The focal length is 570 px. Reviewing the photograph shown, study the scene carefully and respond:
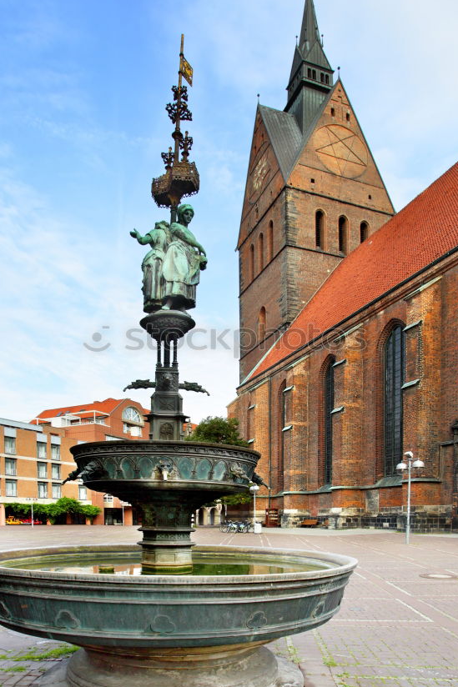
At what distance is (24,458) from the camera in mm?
51057

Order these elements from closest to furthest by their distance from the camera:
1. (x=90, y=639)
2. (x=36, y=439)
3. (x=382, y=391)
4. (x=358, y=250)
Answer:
(x=90, y=639) < (x=382, y=391) < (x=358, y=250) < (x=36, y=439)

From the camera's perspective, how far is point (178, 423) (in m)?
5.32

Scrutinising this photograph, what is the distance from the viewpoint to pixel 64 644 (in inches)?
219

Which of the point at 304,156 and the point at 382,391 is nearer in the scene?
the point at 382,391

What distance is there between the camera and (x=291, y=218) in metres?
38.6

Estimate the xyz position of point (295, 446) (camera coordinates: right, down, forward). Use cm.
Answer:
(371, 571, 3154)

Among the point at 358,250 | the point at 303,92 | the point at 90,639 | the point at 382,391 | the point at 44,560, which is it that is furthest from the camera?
the point at 303,92

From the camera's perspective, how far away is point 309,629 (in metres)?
3.70

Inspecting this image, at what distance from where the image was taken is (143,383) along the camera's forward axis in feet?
18.1

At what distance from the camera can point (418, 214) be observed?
2803cm

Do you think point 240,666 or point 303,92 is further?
point 303,92

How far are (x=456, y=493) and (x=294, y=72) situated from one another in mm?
38099

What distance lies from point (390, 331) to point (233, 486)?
875 inches

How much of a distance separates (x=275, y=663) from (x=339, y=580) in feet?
3.44

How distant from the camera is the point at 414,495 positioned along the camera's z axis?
20.5 metres

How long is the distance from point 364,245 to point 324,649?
31885 millimetres

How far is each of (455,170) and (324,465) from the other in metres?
16.0

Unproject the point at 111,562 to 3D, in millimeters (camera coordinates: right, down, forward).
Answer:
(-1268, 2359, 6114)

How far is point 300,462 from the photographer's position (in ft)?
104

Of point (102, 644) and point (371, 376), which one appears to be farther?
point (371, 376)

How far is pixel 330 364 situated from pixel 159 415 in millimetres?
25812

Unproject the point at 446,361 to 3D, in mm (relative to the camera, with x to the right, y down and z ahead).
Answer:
(8105, 663, 21179)
